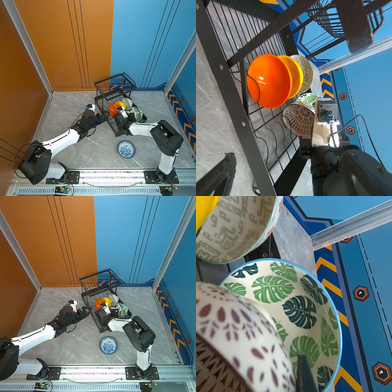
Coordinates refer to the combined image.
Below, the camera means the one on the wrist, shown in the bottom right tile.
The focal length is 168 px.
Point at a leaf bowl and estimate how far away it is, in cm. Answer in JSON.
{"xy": [289, 299], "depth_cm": 18.3}
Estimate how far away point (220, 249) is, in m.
0.166
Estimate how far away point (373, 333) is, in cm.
46.2
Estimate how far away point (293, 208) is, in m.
0.520
